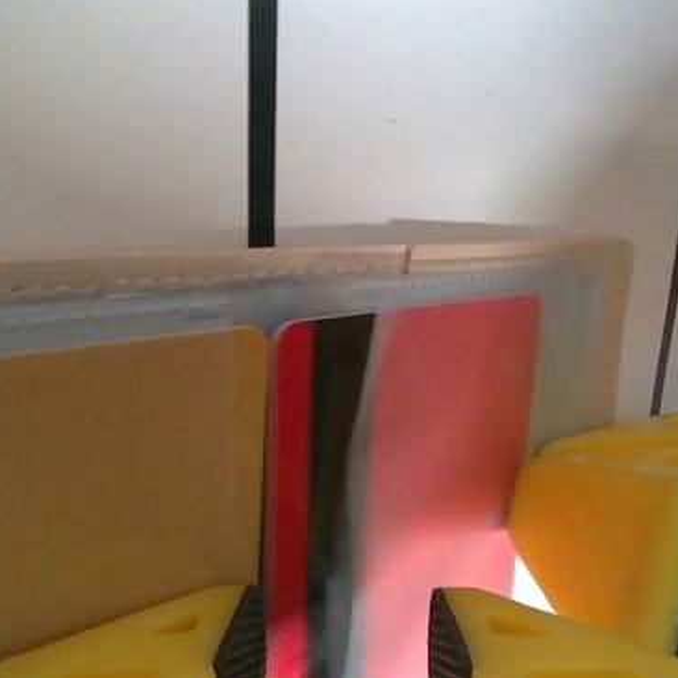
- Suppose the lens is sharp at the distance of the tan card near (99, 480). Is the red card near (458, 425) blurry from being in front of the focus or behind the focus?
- behind the focus
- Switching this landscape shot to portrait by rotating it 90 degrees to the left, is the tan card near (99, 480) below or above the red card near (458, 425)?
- below
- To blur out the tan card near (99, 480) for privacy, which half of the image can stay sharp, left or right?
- right
